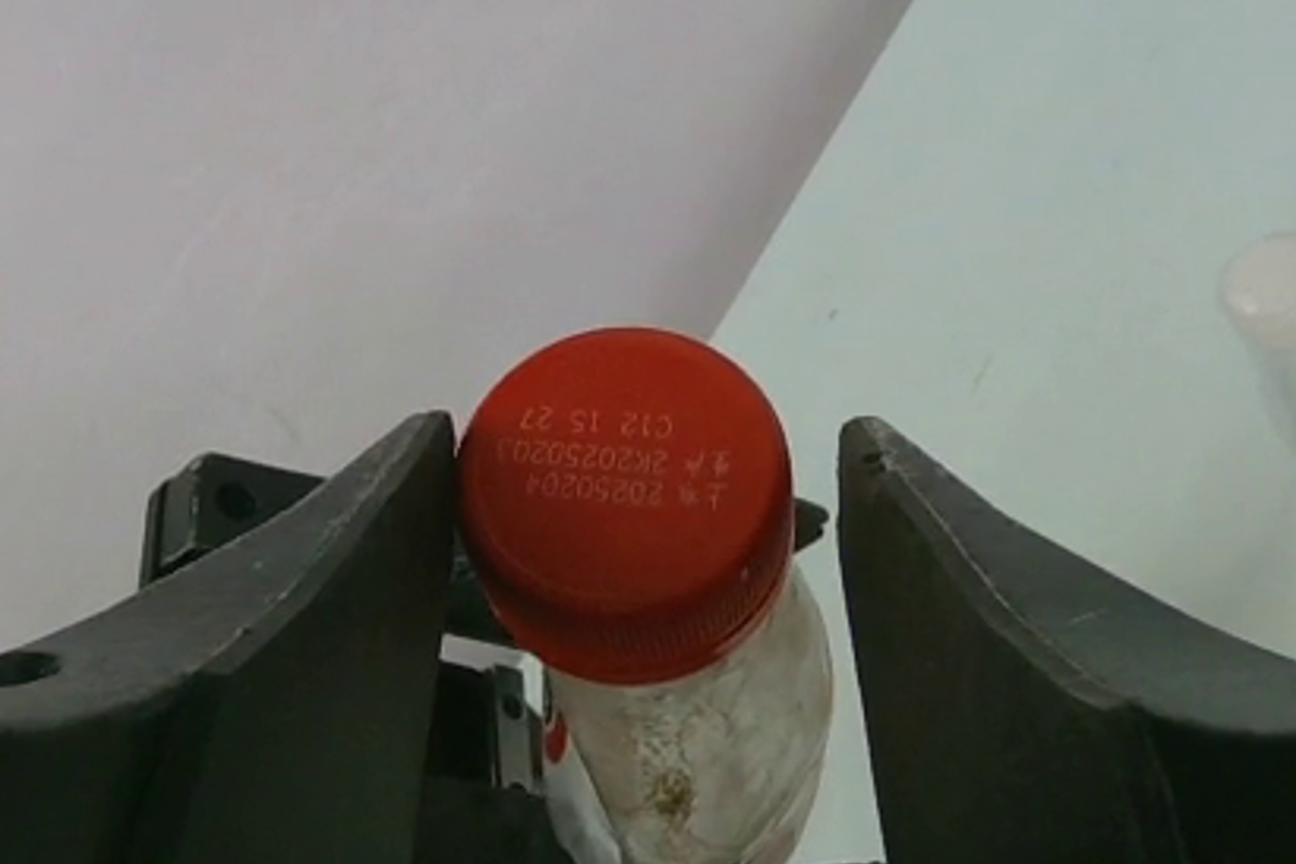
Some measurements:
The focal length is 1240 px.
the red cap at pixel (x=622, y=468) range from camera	5 inches
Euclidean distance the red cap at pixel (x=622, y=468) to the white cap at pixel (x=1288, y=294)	10 inches
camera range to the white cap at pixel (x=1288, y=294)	13 inches
